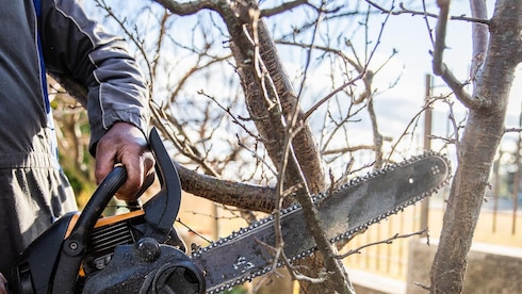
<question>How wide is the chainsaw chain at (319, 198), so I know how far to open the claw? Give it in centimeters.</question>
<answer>It's about 7.7 centimeters across.</answer>
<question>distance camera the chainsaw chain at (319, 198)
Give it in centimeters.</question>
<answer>116.7 centimeters.</answer>
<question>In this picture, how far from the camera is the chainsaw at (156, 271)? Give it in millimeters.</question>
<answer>About 1063 millimeters from the camera.</answer>
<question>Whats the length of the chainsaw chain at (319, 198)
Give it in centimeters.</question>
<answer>close to 43.0 centimeters</answer>
